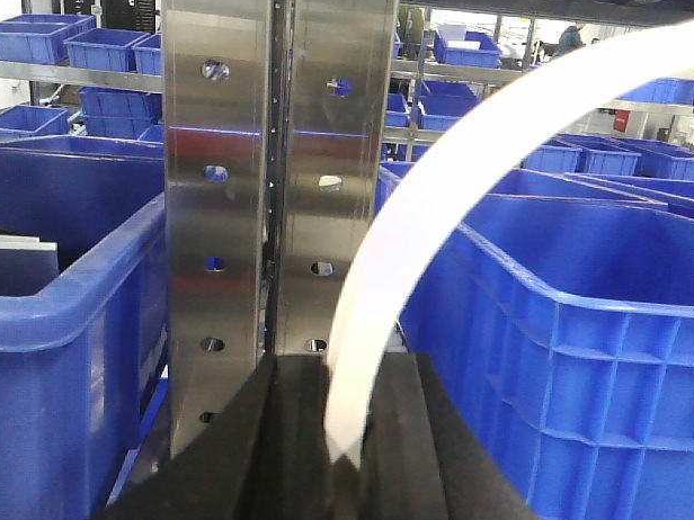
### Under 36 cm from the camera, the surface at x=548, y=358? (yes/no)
yes

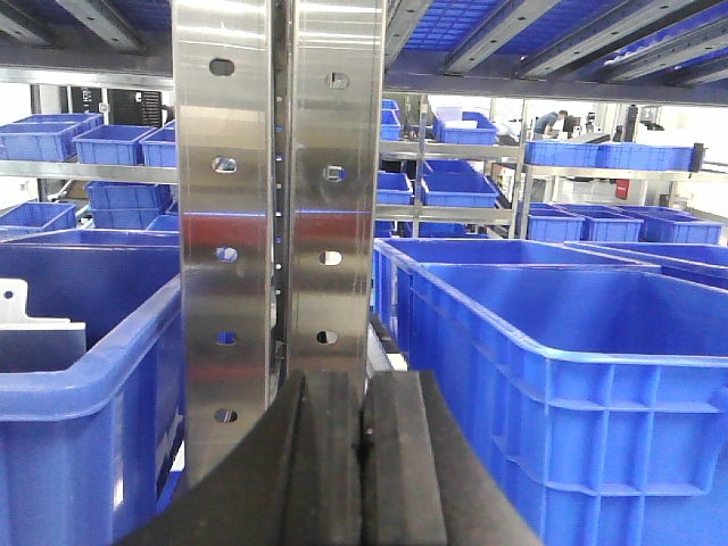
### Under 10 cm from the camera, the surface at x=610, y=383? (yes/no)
no

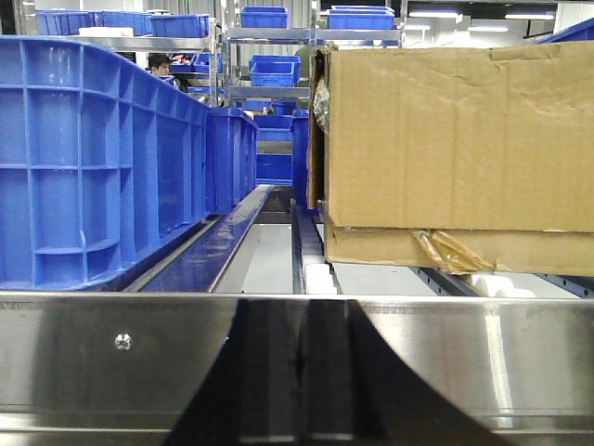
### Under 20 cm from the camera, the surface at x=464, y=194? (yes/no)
no

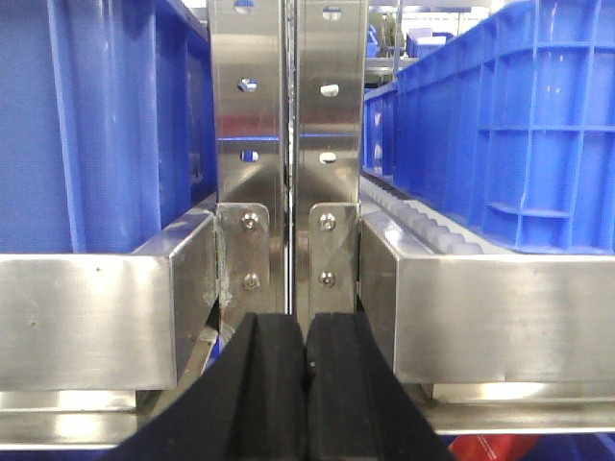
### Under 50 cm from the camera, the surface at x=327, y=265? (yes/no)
yes

